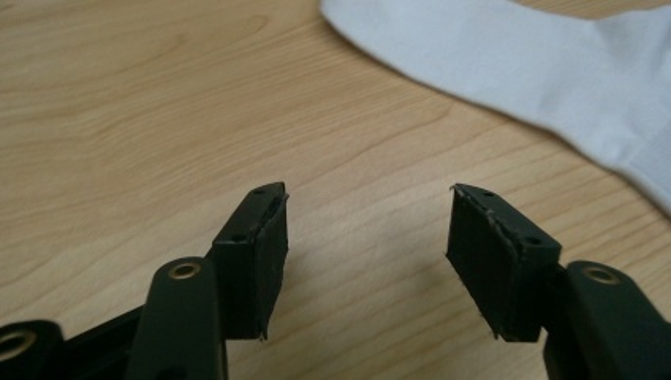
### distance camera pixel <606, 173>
Pixel <606, 173> sits about 13.4 centimeters away.

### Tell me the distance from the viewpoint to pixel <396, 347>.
10.1 centimeters, roughly.

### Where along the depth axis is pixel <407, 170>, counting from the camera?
Estimated at 13.3 centimeters.

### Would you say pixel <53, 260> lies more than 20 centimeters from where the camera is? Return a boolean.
false

